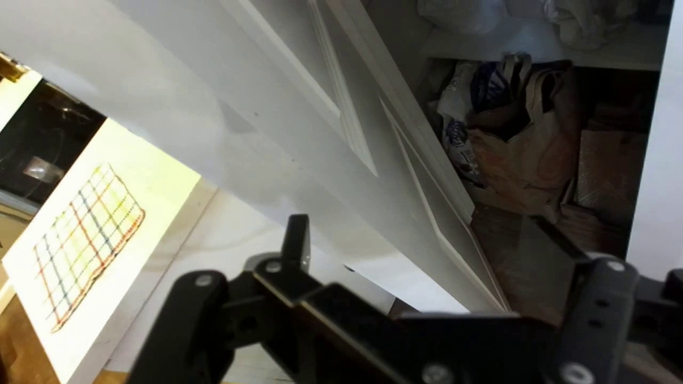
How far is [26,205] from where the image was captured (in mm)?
2319

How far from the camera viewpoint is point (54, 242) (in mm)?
812

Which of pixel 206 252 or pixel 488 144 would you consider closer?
pixel 206 252

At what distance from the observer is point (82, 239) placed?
0.76 metres

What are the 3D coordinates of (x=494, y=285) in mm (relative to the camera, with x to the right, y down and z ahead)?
(440, 270, 1142)

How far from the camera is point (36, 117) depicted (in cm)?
229.4

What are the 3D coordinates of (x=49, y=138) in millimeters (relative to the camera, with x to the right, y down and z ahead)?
(-1778, -326, 2365)

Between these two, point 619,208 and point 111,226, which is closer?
point 111,226

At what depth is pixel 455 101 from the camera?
42.47 inches

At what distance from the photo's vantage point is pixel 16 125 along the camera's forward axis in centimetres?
224.6

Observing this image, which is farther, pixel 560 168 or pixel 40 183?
pixel 40 183

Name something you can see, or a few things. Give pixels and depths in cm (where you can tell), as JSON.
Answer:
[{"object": "brown paper bag", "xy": [523, 155], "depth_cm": 95.3}, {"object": "white door", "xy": [373, 213]}, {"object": "checked cloth", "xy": [90, 239], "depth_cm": 73.8}]

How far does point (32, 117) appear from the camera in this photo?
2283 millimetres

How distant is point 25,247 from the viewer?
877 millimetres

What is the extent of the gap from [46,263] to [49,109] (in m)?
2.02

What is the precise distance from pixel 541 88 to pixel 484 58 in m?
0.24

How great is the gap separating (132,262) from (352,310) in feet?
2.13

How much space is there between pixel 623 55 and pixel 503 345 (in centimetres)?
104.2
